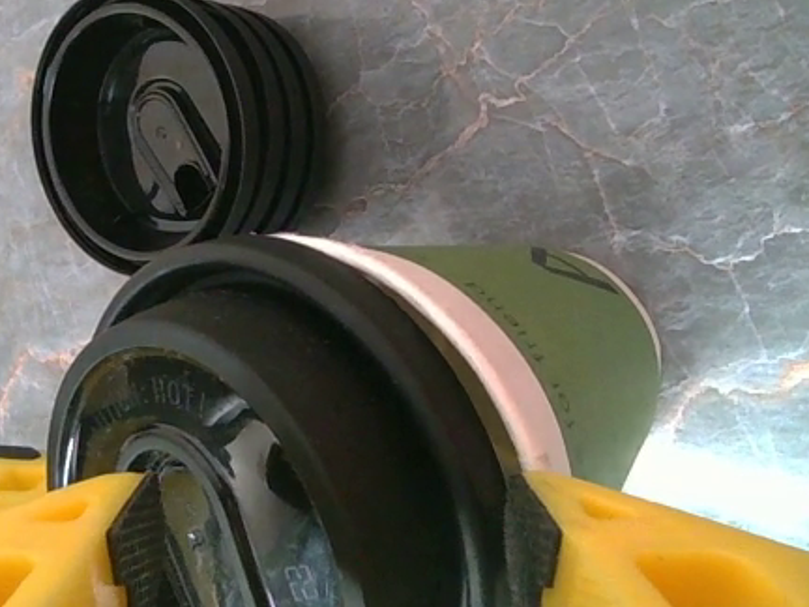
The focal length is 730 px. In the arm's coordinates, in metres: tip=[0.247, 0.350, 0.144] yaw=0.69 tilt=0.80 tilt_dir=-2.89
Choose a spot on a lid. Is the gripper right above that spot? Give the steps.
Lid: at (285, 424)
Spot straight below the gripper: (342, 499)
Gap right in the image ~ -0.008 m
Gap up in the image ~ 0.009 m
Image right, in the arm's axes = (cos(yaw), sin(yaw)) = (cos(0.69), sin(0.69)) = (0.771, 0.637)
Image up, in the arm's axes = (-sin(yaw), cos(yaw)) = (-0.637, 0.771)
Move = gap right * image right + gap up * image up = -0.008 * (0.771, 0.637) + 0.009 * (-0.637, 0.771) = (-0.012, 0.002) m
New position = tip + move = (0.247, 0.350) + (-0.012, 0.002) = (0.235, 0.352) m
Length of the move = sqrt((-0.012)**2 + 0.002**2) = 0.012 m
Lined up (within 0.02 m)? 0.012 < 0.02, so yes
